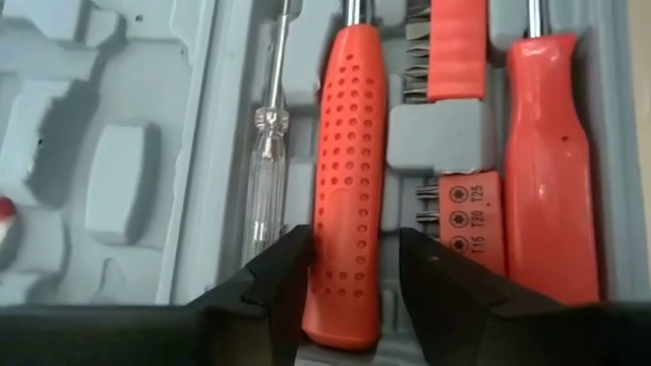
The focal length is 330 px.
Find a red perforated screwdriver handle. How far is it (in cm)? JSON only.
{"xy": [342, 314], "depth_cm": 9.5}
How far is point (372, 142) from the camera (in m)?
0.105
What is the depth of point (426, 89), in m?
0.106
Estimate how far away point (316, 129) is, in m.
0.122
